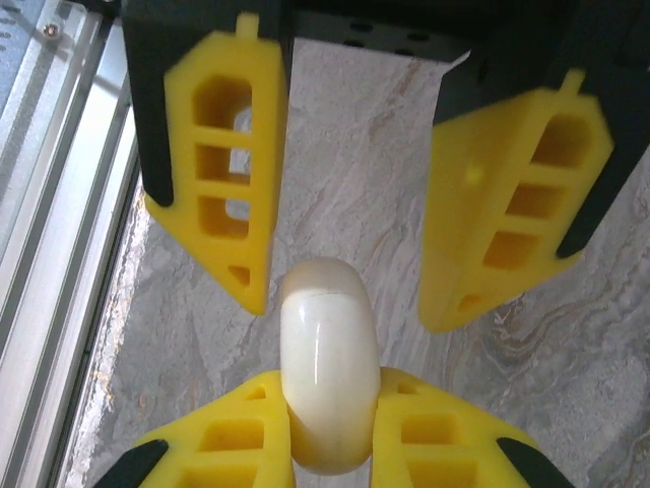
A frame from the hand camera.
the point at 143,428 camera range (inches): 9.6
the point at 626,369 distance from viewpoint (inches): 12.3
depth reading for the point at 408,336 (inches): 11.4
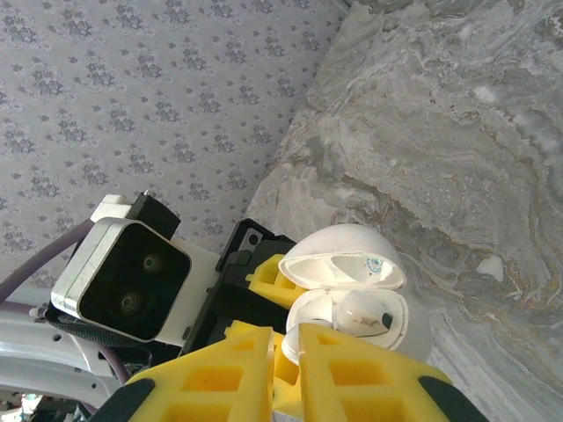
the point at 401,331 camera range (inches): 3.7
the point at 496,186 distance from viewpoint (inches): 11.2
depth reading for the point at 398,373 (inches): 2.5
